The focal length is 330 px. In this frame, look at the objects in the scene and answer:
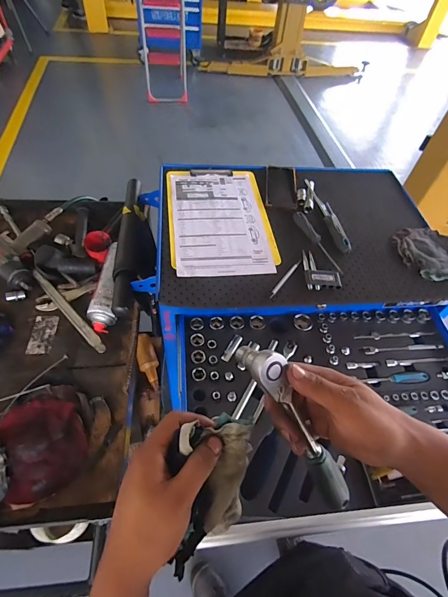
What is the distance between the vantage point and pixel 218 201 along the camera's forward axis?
2.687 ft

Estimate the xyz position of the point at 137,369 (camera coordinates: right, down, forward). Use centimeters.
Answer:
(-37.2, 30.7, 141.7)

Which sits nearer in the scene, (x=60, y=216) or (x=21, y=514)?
(x=21, y=514)

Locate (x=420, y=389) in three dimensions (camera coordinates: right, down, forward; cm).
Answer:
(38.8, 17.9, 64.8)

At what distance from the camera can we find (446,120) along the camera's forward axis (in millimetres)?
1590

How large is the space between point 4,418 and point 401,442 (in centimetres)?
65.7

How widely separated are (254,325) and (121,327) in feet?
0.98

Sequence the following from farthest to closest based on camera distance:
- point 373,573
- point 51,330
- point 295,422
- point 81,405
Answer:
1. point 51,330
2. point 81,405
3. point 373,573
4. point 295,422

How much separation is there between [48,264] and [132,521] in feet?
2.30

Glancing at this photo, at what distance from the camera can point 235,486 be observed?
310 millimetres

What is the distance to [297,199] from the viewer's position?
2.734 ft

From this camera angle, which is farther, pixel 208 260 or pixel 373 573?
pixel 208 260

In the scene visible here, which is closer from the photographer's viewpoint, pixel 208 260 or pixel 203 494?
pixel 203 494

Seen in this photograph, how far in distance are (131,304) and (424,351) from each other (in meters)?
0.65

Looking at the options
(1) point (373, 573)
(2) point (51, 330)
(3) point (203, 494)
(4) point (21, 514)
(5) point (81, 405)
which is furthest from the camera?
(2) point (51, 330)

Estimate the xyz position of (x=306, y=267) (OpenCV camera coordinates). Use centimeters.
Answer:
(17.8, -6.6, 71.0)

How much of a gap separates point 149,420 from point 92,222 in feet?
2.65

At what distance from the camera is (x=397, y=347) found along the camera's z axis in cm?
71.1

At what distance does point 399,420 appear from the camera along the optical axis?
0.970 feet

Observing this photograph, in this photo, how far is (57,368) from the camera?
27.08 inches

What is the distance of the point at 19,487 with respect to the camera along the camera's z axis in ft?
1.78

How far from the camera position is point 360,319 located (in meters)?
0.74

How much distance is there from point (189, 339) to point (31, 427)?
32.6cm
